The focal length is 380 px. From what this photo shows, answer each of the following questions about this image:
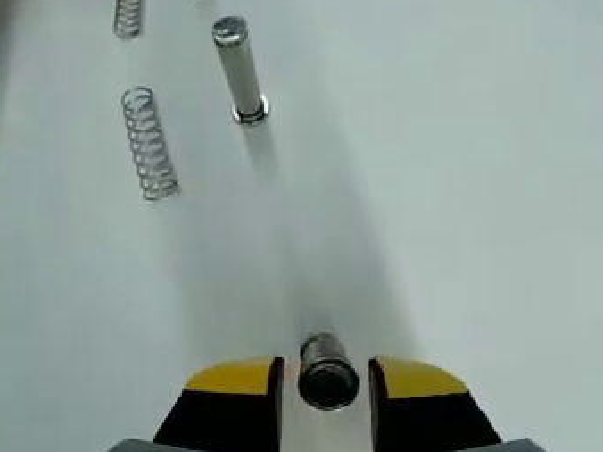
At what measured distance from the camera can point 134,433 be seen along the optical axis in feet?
0.433

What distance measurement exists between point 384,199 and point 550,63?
15.4cm

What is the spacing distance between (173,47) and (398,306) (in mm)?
172

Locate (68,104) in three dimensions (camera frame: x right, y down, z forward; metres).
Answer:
(-0.129, -0.065, 0.173)

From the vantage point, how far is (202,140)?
167 mm

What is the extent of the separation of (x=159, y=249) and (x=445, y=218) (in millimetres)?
124

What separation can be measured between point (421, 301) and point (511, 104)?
0.390ft

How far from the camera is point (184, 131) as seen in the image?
0.168m

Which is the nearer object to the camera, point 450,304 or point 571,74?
point 450,304

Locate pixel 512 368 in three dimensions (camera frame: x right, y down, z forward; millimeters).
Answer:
(93, 64, 141)

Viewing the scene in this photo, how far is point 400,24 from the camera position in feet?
0.617

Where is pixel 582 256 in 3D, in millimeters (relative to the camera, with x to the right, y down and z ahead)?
(143, 17, 154)

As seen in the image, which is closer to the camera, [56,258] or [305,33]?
[56,258]

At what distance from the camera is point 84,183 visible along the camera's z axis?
0.161m

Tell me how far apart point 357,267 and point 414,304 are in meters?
0.028

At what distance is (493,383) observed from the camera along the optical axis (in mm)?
139

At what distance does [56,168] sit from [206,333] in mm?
114

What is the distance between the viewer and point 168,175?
0.530 feet

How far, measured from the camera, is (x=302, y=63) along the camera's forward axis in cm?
17.9

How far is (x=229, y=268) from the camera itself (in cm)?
15.2
